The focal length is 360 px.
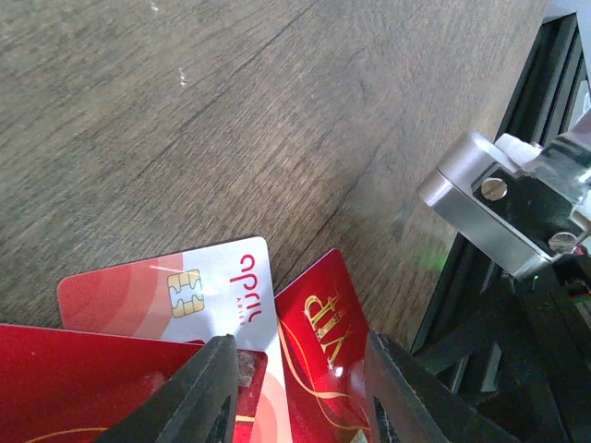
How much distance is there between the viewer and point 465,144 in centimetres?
9.3

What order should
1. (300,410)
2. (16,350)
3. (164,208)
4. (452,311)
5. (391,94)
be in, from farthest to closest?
1. (452,311)
2. (391,94)
3. (300,410)
4. (164,208)
5. (16,350)

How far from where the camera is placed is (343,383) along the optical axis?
134mm

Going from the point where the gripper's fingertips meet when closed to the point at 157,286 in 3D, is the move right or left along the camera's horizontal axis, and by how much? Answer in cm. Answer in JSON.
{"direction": "left", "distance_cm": 3.5}

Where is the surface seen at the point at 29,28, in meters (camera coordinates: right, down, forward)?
(-0.055, -0.040, 0.072)

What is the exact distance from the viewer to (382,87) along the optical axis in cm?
15.2

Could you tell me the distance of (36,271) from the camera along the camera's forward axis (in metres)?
0.07

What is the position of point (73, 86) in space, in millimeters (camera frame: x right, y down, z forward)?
(-49, -30, 77)

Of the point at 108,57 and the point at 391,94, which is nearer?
the point at 108,57

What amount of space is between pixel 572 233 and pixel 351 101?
85mm

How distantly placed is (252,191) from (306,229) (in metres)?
0.03

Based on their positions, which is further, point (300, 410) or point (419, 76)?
point (419, 76)

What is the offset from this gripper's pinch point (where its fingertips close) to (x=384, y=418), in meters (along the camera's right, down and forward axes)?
(0.019, 0.009, -0.014)

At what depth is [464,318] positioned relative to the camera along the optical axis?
0.491 ft

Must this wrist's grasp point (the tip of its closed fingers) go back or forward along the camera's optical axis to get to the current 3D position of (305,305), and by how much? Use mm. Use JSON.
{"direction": "forward", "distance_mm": 26}

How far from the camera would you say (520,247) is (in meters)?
0.09

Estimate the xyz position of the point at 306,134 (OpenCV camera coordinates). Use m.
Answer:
(0.002, -0.031, 0.123)

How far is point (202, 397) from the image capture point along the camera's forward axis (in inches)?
2.64

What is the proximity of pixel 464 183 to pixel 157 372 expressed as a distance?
0.09 metres

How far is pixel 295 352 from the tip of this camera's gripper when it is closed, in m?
0.02

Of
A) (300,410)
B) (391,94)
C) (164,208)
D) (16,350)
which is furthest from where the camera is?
(391,94)

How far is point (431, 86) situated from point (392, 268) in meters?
0.09

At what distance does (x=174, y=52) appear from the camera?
92 millimetres

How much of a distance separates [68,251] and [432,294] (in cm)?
15.6

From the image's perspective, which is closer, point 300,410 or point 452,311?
point 300,410

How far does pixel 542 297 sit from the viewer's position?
4.60 inches

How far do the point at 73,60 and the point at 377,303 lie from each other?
12.7 cm
